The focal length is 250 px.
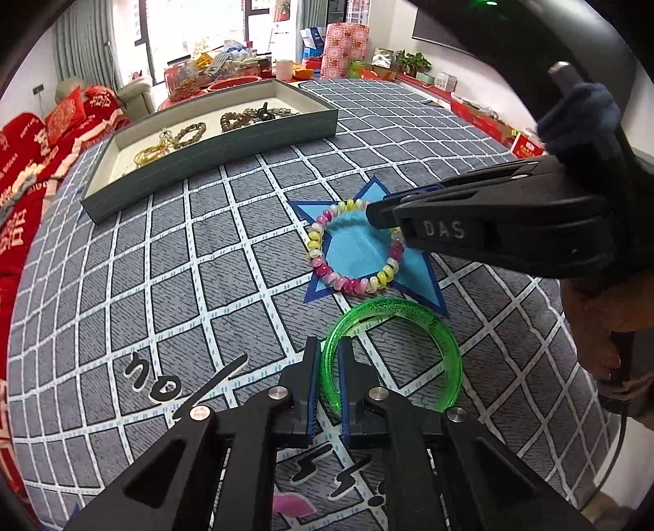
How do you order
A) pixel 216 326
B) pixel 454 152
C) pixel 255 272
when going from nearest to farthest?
pixel 216 326 → pixel 255 272 → pixel 454 152

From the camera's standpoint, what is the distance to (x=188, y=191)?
0.647ft

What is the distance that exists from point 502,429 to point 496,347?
54mm

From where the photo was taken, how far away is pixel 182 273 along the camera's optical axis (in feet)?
0.49

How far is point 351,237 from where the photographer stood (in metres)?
0.18

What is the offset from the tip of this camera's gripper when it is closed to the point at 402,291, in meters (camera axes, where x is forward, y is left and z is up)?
(0.024, -0.045, 0.027)

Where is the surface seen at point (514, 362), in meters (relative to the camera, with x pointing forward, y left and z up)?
(0.128, -0.122, -0.055)

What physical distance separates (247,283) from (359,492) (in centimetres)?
13.4

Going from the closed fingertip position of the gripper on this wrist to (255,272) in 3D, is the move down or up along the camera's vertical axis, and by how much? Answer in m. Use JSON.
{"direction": "up", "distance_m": 0.039}

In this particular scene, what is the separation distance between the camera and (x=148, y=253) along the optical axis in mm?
158

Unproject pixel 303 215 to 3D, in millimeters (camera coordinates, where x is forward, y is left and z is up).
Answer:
(185, 20, 48)

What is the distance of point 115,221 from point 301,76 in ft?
3.43

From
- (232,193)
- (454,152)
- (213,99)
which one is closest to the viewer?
(232,193)

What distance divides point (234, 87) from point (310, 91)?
148mm

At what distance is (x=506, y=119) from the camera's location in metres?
1.26

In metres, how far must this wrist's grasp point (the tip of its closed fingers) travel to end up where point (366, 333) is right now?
0.02

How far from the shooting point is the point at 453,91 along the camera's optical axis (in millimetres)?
1544

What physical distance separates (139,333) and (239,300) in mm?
73

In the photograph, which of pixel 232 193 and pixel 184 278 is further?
pixel 232 193

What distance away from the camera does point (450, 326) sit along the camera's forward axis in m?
0.14

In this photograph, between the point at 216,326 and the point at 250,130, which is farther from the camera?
the point at 250,130

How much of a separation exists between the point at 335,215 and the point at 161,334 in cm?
14.6

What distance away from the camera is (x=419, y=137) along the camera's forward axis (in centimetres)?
28.6

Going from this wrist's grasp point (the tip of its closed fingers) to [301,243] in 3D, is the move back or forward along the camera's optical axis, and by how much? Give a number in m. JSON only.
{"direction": "forward", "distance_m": 0.040}

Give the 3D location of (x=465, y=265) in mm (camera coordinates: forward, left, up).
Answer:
(170, -102, 10)

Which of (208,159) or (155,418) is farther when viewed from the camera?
(208,159)

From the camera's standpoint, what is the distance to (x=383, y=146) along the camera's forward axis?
0.26 metres
